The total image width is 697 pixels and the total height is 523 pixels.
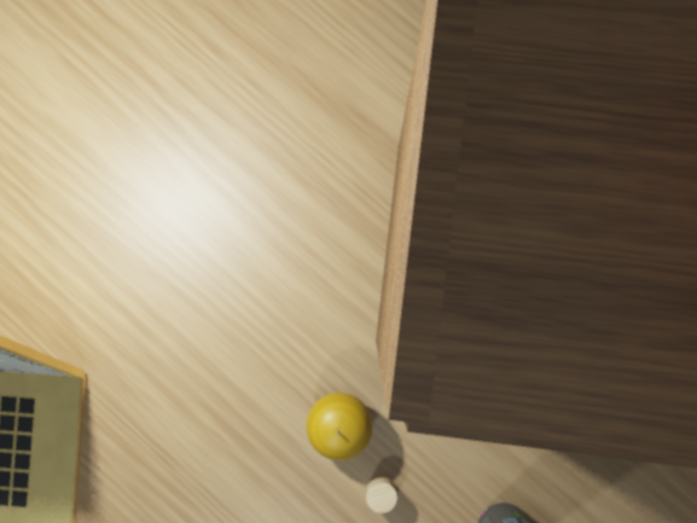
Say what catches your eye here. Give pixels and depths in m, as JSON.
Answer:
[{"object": "cylinder", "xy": [381, 494], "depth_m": 0.753}]

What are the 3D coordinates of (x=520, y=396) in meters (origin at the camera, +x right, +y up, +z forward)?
(0.060, -0.048, 0.272)

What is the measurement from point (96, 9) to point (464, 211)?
668 mm

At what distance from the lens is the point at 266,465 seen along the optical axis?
785 millimetres

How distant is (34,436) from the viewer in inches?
30.75

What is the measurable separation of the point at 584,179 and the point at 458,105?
0.169 feet

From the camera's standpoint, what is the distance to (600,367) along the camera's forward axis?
0.890 feet

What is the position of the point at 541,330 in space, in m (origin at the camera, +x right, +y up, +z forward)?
(0.068, -0.024, 0.273)

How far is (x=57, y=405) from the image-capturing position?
0.78 meters

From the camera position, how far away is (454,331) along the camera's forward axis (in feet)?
0.90

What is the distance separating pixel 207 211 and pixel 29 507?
1.157ft

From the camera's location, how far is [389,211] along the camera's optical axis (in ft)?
2.61

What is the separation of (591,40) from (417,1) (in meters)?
0.56

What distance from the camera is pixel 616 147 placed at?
275 mm

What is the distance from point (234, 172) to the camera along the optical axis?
801mm
